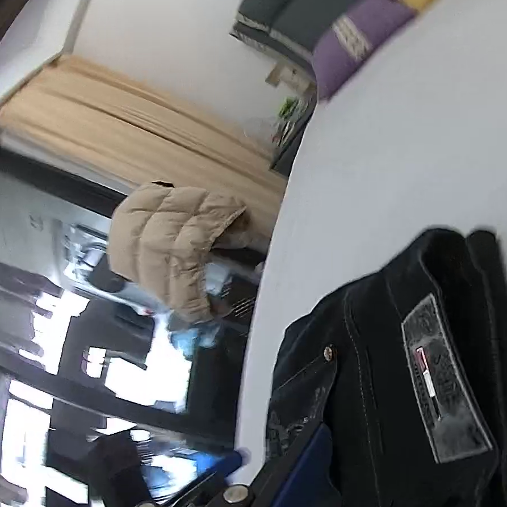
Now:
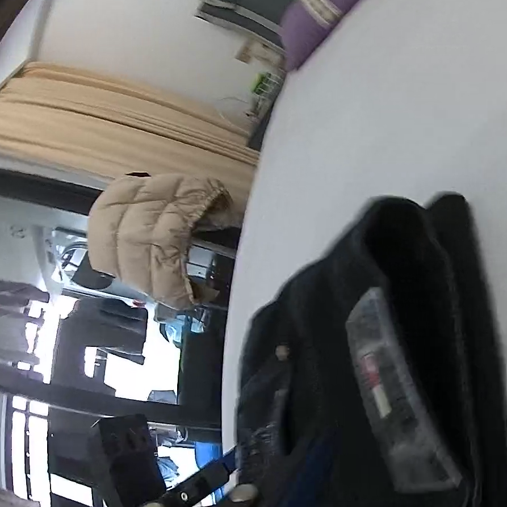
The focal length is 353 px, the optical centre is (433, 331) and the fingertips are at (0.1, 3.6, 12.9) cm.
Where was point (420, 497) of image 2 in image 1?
[457, 463]
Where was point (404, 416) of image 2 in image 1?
[447, 396]
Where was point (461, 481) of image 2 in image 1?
[494, 446]
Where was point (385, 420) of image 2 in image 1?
[432, 399]
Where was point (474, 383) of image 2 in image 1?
[502, 371]
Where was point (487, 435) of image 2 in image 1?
out of view
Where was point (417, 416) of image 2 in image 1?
[460, 394]
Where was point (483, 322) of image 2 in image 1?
out of view
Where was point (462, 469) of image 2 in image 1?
[494, 438]
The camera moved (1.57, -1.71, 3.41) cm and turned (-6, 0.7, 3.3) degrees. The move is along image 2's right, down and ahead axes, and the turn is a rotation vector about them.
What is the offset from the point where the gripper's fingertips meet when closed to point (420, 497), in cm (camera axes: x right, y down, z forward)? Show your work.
Same point in image 1: (457, 463)
Lens distortion: significant, but it mostly cancels in the depth
Corrected for the turn = (457, 463) rotated by (6, -0.7, -3.3) degrees = (458, 421)
Parallax in y = 421 − 497 = -76 px
Pixels from centre = 421 − 331 = 90 px
Depth = (focal length × move down − pixels from centre × move ahead) ÷ parallax = (353 × (-1.71) − 90 × 3.41) ÷ (-76) = (-603.63 − 306.9) ÷ (-76) = -910.53 ÷ (-76) = 12.0 cm
Right of the camera ≈ -0.5 cm
Down from the camera ≈ 6.1 cm
From the fingertips = (right, down, depth) − fingertips = (-0.5, 6.1, 12.0) − (0.1, 3.6, 12.9) = (-0.6, 2.5, -0.9) cm
Is that point where the fingertips would close? no
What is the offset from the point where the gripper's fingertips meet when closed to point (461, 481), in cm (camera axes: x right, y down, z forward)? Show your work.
Same point in image 1: (494, 446)
Lens distortion: significant, but it mostly cancels in the depth
Corrected for the turn = (494, 446) rotated by (6, -0.7, -3.3) degrees = (493, 403)
Parallax in y = 403 − 481 = -78 px
Pixels from centre = 403 − 331 = 72 px
Depth = (focal length × move down − pixels from centre × move ahead) ÷ parallax = (353 × (-1.71) − 72 × 3.41) ÷ (-78) = (-603.63 − 245.52) ÷ (-78) = -849.15 ÷ (-78) = 10.9 cm
Right of the camera ≈ 0.9 cm
Down from the camera ≈ 5.0 cm
From the fingertips = (right, down, depth) − fingertips = (0.9, 5.0, 10.9) − (0.1, 3.6, 12.9) = (0.8, 1.4, -2.0) cm
Is that point where the fingertips would close? yes
